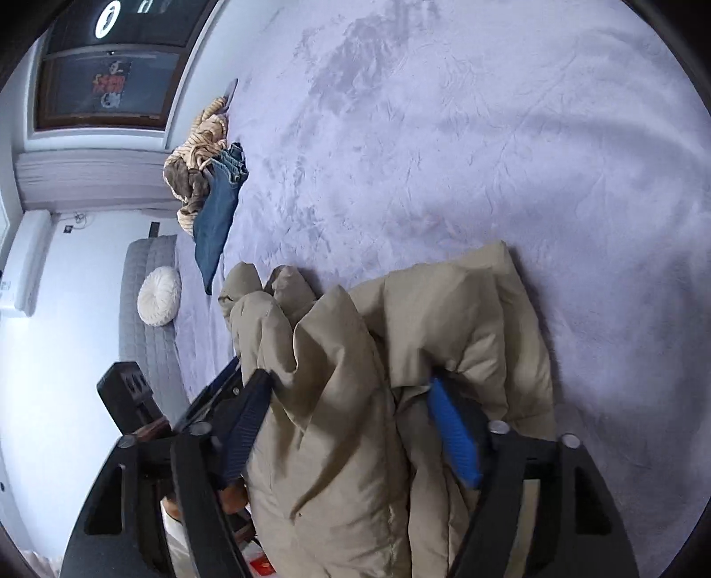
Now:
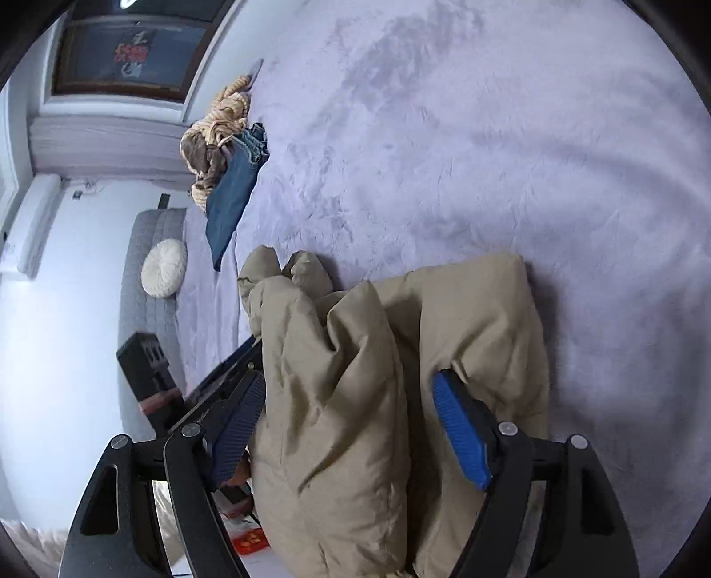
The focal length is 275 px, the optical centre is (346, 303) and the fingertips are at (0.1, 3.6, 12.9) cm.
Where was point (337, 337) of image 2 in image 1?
[300, 352]
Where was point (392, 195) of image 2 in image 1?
[364, 198]
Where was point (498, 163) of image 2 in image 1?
[467, 148]
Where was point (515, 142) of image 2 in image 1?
[483, 123]
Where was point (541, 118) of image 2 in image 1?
[506, 93]
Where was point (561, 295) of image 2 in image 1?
[551, 279]
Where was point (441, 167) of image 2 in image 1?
[410, 161]
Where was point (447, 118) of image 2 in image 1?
[412, 110]
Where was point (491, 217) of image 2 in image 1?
[465, 205]
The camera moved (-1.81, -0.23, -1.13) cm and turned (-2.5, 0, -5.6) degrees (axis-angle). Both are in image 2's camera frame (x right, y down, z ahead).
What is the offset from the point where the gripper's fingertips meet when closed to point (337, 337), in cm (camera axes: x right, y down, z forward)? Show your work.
Same point in image 1: (300, 352)
Lens distortion: small
Corrected for the turn = (300, 352) rotated by (2.5, 0, 5.6) degrees = (296, 335)
Parallax in x = 296 - 337 = -41 px
Pixels from centre = 296 - 346 = -50 px
Depth = (focal length * move right - pixels from centre * move ahead) / parallax = (275 * (-1.81) - (-50) * (-1.13)) / (-41) = (-497.75 - 56.5) / (-41) = -554.25 / (-41) = 13.5 cm
Right of the camera = (x - centre x) * depth / focal length = (337 - 346) * 13.5 / 275 = -0.4 cm
Down from the camera = (y - centre y) * depth / focal length = (337 - 303) * 13.5 / 275 = 1.7 cm
Offset = (right, down, depth) - fingertips = (-0.4, 1.7, 13.5) - (0.1, 3.6, 12.9) = (-0.5, -1.9, 0.6) cm
Between the fingers? maybe
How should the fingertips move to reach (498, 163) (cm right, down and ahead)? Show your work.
Same point in image 1: (467, 148)
Lens distortion: too large to triangulate
Estimated depth ≈ 16.0 cm
Right of the camera ≈ 11.2 cm
Down from the camera ≈ -10.3 cm
Offset = (right, down, depth) - fingertips = (11.2, -10.3, 16.0) - (0.1, 3.6, 12.9) = (11.1, -13.9, 3.1) cm
Between the fingers? no
